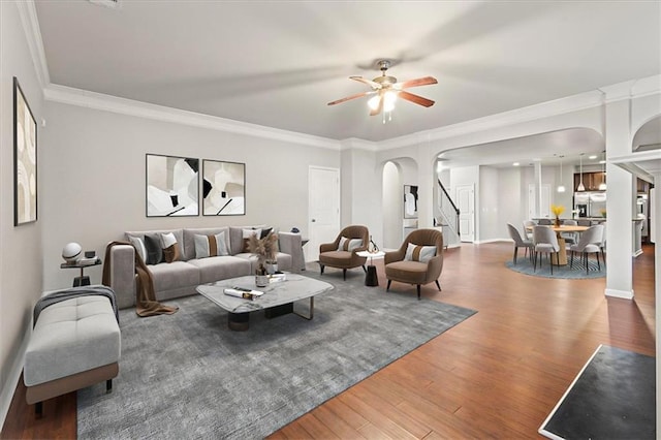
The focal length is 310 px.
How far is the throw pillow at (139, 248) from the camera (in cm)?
437.9
